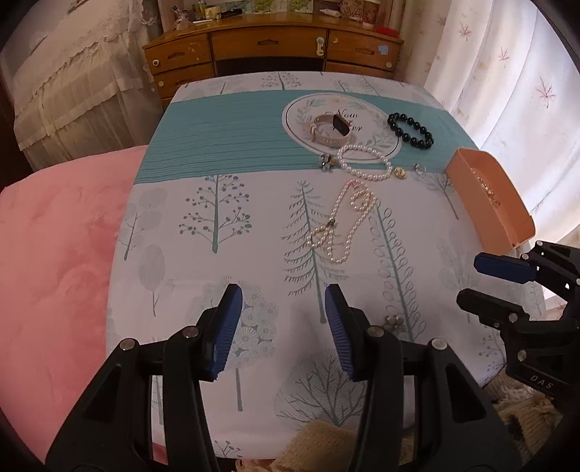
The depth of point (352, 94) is 15.3 inches.
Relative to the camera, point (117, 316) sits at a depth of 7.1 inches.
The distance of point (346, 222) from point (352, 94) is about 12.5 inches.
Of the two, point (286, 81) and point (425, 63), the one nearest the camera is point (286, 81).
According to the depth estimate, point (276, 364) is 6.7 inches from the camera.
